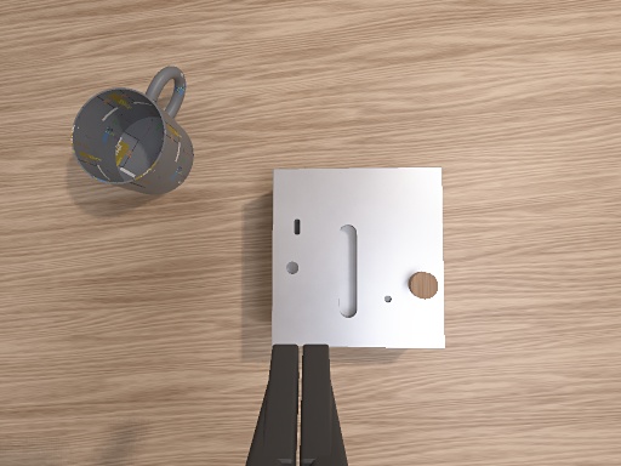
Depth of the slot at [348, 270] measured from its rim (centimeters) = 1.2
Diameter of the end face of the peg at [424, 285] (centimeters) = 1.9
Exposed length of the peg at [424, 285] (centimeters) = 1.1
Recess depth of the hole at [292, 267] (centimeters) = 1.3
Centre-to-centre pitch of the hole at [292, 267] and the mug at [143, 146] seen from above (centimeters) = 16.9
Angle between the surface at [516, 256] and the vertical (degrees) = 90
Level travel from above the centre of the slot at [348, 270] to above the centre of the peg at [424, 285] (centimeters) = 5.3
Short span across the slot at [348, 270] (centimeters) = 1.3
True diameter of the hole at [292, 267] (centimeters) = 0.9
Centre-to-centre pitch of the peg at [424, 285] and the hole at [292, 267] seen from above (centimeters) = 9.4
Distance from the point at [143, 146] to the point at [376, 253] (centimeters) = 23.6
